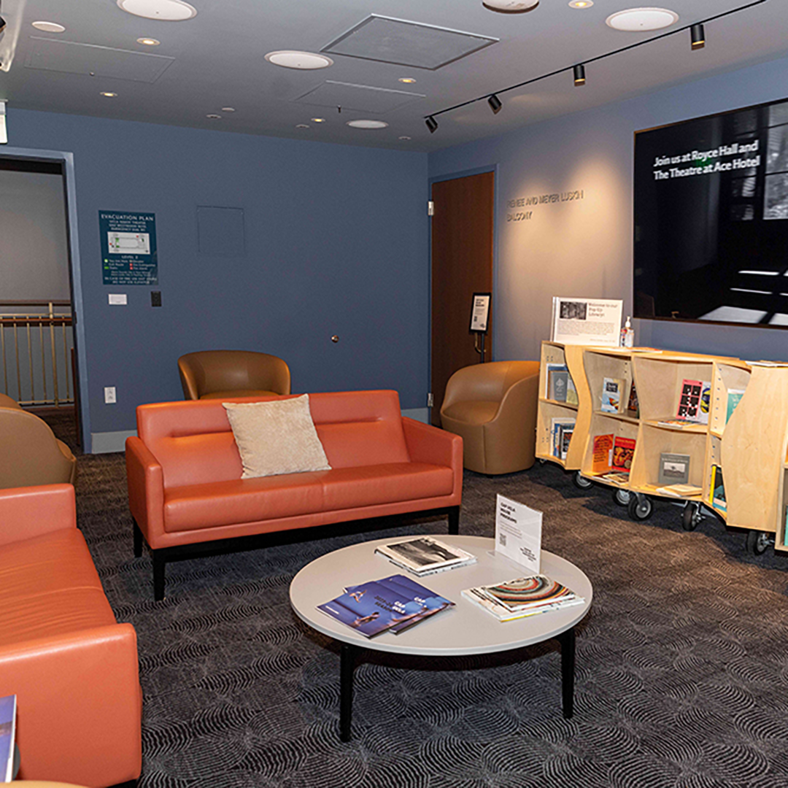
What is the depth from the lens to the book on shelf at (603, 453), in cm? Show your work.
Edge pixels: (604, 434), (601, 473)
Physical size parallel to the image plane ≈ 27.0 cm
Apparent size = √((604 - 601)² + (473 - 434)²) = 39 px
Focal length ≈ 730 px
Distance = focal length · physical size / apparent size = 730 · 27.0 / 39 = 505.4 cm
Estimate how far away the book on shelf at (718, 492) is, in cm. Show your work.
Edge pixels: (713, 465), (719, 511)
Physical size parallel to the image plane ≈ 27.4 cm
Apparent size = √((719 - 713)² + (511 - 465)²) = 46 px
Distance = focal length · physical size / apparent size = 730 · 27.4 / 46 = 434.8 cm
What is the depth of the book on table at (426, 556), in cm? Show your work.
Edge pixels: (375, 549), (475, 561)
Physical size parallel to the image plane ≈ 39.9 cm
Apparent size = √((475 - 375)² + (561 - 549)²) = 101 px
Distance = focal length · physical size / apparent size = 730 · 39.9 / 101 = 288.4 cm
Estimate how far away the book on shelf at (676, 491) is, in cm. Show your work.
Edge pixels: (655, 490), (702, 490)
Physical size parallel to the image plane ≈ 28.8 cm
Apparent size = 702 - 655 = 47 px
Distance = focal length · physical size / apparent size = 730 · 28.8 / 47 = 447.3 cm
